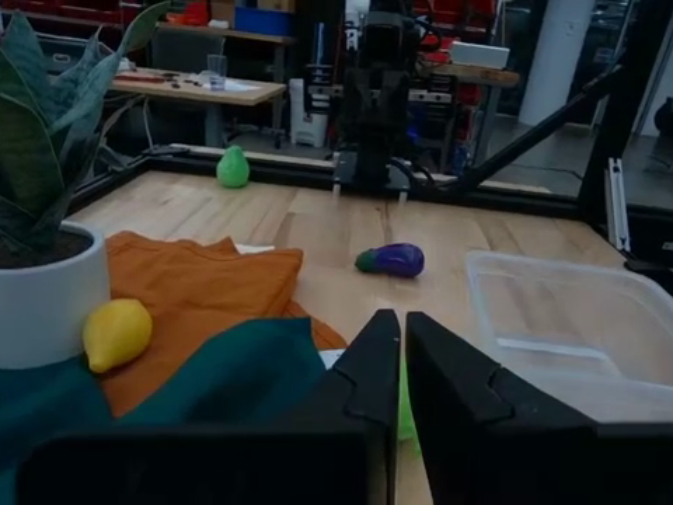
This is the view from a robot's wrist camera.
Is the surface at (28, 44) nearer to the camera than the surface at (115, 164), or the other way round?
surface at (28, 44)

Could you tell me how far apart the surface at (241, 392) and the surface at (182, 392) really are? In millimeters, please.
37

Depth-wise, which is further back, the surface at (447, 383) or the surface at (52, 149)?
surface at (52, 149)

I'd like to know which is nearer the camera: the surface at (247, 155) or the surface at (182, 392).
surface at (182, 392)

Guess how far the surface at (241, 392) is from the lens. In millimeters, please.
292

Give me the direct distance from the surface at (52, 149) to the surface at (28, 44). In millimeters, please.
91

